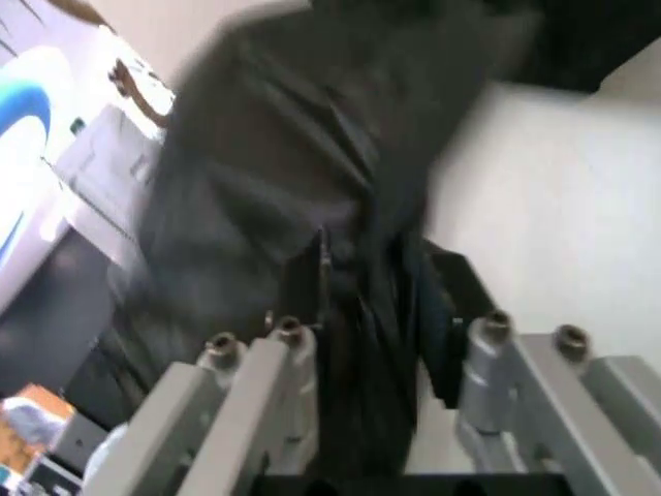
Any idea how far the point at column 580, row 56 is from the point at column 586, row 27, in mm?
around 22 millimetres
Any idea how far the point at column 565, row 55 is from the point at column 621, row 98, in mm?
around 93 millimetres
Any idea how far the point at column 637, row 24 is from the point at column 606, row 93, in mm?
around 84 millimetres
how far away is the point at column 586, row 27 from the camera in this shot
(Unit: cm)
around 30.7 centimetres
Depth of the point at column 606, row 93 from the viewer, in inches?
around 14.4 inches
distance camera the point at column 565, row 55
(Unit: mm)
around 329 millimetres
